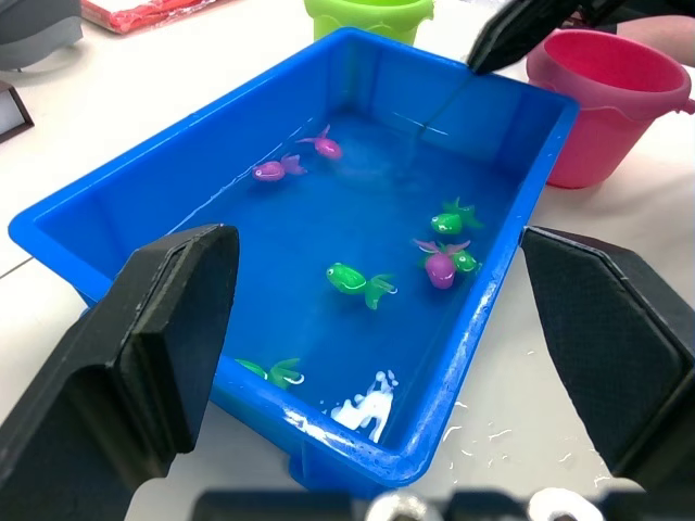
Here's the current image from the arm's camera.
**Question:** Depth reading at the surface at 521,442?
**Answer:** 20.9 centimeters.

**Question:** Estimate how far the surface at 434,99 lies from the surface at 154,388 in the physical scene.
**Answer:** 32.2 centimeters.

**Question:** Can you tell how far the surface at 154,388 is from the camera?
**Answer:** 6.1 centimeters.

